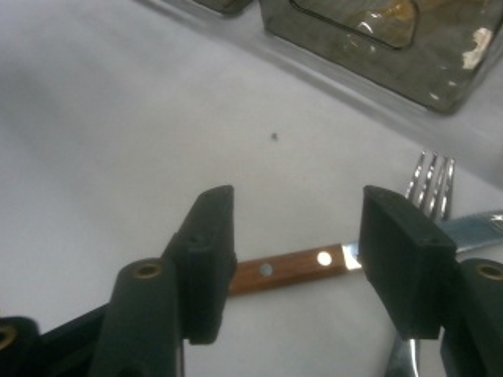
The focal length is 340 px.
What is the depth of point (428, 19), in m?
0.157
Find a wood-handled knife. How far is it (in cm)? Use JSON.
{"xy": [477, 231], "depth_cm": 15.8}
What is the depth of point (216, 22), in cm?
26.9
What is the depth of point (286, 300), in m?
0.159
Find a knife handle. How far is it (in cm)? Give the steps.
Pixel: (302, 266)
Opposite edges: (283, 255), (289, 283)
Apparent size = sqrt((289 - 283)**2 + (283 - 255)**2) = 29 px
Physical size ~ 1.3 cm
Distance from the camera = focal length * physical size / apparent size = 340 * 1.3 / 29 = 15.2 cm
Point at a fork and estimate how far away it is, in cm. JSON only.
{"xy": [428, 193], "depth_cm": 17.5}
